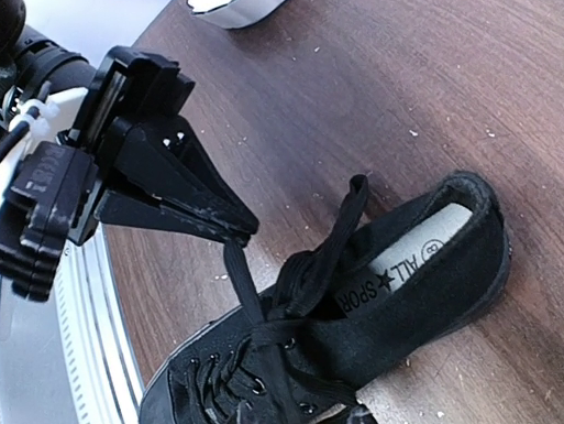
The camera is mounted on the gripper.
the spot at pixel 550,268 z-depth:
0.15 meters.
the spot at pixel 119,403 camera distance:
0.29 meters.
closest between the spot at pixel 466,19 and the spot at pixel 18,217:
The spot at pixel 18,217.
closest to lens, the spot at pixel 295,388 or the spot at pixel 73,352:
The spot at pixel 295,388.
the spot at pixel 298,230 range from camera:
0.24 meters.
